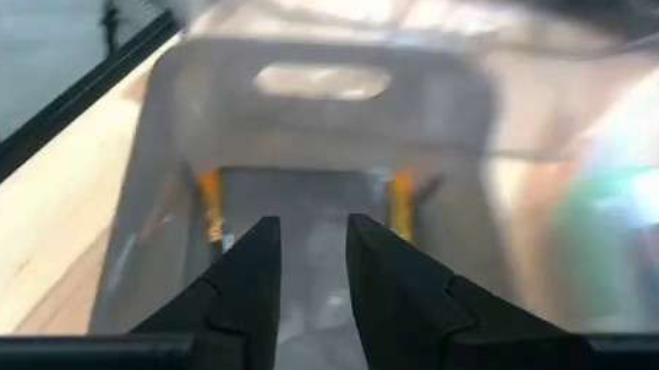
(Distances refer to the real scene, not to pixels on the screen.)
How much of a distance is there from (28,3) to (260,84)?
5.438ft

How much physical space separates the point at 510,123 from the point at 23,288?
0.898 feet

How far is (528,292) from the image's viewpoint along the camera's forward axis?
0.23m

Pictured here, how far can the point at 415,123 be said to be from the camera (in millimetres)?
232

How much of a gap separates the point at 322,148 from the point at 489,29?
0.18 meters

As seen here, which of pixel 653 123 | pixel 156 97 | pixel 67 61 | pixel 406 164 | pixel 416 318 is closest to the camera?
pixel 416 318

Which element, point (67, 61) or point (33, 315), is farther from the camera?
point (67, 61)

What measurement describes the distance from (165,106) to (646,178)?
0.19m

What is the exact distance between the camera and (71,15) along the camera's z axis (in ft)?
4.69

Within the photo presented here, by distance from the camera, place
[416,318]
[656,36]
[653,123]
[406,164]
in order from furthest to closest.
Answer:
[653,123], [406,164], [656,36], [416,318]

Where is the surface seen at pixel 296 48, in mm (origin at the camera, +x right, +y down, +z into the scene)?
(-14, -58, 198)

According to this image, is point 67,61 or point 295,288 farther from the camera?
point 67,61

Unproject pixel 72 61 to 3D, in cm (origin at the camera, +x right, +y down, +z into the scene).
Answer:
(-76.8, -37.0, 131.5)

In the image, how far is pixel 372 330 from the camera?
3.50 inches

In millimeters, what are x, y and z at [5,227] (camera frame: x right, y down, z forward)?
(-157, 21, 213)

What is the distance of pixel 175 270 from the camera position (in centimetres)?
21.3

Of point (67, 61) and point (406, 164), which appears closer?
point (406, 164)

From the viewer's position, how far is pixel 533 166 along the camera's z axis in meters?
0.28

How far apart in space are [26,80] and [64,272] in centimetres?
133.1

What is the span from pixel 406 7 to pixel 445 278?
309 mm

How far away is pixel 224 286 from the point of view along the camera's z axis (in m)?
0.07

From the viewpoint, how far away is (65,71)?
1.29 meters

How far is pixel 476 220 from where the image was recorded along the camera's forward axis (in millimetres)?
252
